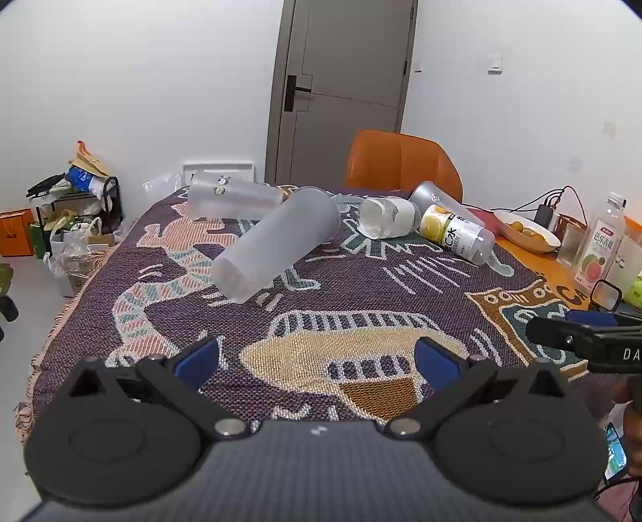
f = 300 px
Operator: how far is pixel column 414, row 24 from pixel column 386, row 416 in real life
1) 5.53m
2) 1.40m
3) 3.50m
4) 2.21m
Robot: 4) 2.21m
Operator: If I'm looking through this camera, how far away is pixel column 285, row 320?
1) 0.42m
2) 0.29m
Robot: 2) 0.29m
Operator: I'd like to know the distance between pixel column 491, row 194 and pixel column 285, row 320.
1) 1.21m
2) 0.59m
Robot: 1) 1.21m
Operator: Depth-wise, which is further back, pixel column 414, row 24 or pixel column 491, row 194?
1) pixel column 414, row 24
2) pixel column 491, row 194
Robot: 1) pixel column 414, row 24
